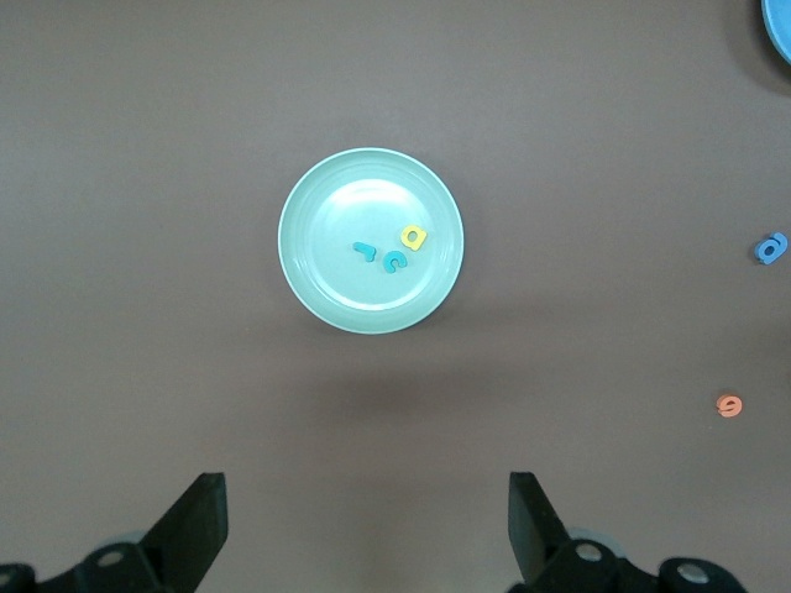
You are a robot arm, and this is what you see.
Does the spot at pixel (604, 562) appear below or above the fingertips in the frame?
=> below
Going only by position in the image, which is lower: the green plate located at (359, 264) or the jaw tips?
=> the jaw tips
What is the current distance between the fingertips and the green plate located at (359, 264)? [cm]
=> approx. 38.4 centimeters
